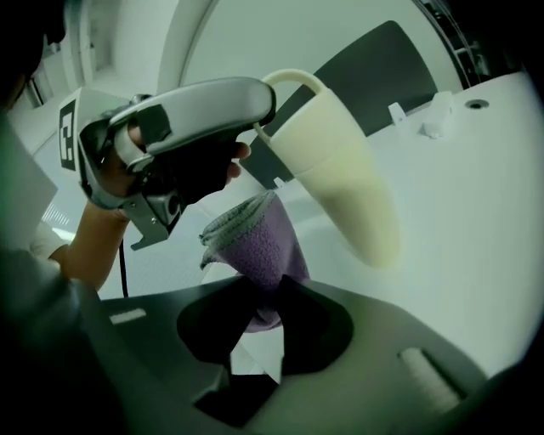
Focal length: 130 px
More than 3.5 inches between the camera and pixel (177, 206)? yes
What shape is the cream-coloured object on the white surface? It is a long, rounded cylinder with a loop handle at one end.
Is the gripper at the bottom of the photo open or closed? Closed on the cloth
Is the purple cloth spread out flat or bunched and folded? Bunched and folded
